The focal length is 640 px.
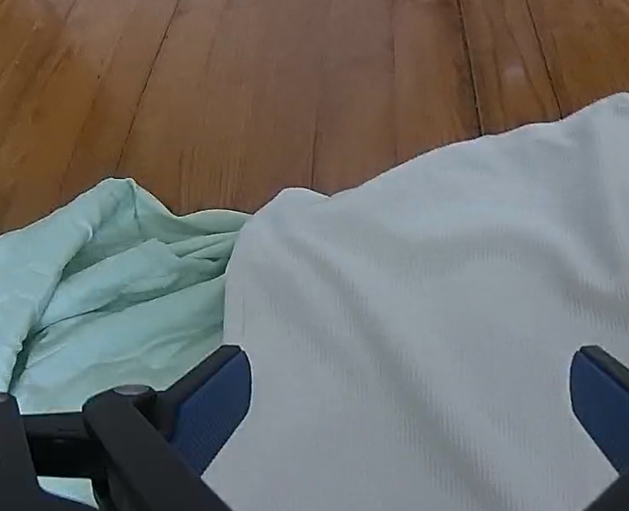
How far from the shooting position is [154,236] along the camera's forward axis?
0.462m

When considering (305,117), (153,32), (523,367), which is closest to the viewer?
(523,367)

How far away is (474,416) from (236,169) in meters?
0.314

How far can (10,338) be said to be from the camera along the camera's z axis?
1.402 feet

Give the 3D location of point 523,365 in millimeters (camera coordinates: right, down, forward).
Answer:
(117, 64, 346)

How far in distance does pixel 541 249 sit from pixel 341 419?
0.161 meters

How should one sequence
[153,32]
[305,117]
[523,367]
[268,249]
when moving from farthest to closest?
[153,32] > [305,117] > [268,249] > [523,367]

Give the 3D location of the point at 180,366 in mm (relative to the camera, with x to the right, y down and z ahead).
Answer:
(-89, 73, 411)

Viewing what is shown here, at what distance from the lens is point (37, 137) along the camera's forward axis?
0.683 metres

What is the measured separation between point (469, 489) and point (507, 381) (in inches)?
2.60

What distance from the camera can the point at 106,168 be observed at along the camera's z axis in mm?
611

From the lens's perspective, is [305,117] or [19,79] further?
[19,79]

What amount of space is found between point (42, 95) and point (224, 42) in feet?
0.824

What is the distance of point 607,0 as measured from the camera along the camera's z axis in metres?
0.557

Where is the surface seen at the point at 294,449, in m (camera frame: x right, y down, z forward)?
(-0.013, 0.111, 0.356)

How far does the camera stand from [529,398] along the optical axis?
33.4 centimetres

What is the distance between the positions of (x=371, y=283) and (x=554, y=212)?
0.127 metres

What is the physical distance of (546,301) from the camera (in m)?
0.362

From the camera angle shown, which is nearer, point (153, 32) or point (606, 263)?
point (606, 263)

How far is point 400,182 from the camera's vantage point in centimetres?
43.5

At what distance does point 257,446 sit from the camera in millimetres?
363

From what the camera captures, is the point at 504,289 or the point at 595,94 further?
the point at 595,94

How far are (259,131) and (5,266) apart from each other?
256 mm
